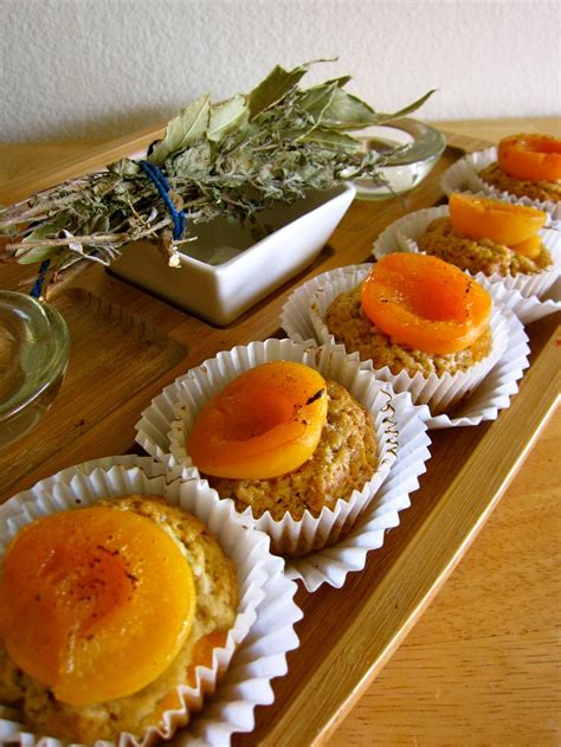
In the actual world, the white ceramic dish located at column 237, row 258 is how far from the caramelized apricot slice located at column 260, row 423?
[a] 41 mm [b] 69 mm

[b]

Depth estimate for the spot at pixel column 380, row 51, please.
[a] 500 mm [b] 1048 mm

[a]

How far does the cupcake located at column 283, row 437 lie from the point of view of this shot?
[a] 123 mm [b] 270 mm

[b]

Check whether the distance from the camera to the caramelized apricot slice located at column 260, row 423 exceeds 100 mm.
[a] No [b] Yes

[b]

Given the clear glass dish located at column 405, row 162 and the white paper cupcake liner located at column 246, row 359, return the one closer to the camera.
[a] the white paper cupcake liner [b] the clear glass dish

[a]

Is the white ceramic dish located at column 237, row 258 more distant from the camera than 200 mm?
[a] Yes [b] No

[a]

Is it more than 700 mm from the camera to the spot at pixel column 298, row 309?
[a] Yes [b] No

[b]

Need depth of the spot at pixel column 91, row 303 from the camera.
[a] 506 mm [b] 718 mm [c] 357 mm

[c]

